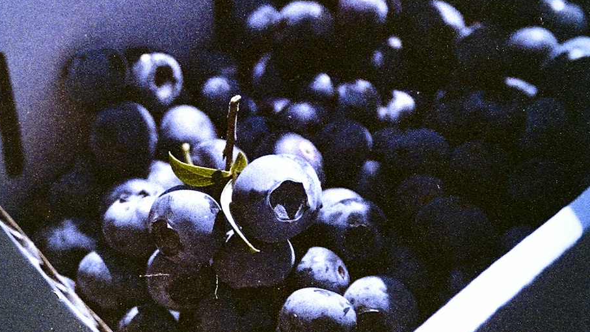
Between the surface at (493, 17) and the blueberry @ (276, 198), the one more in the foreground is the blueberry @ (276, 198).
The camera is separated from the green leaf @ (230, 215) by 0.316 meters.
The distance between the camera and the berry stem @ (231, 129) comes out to 0.314 meters.
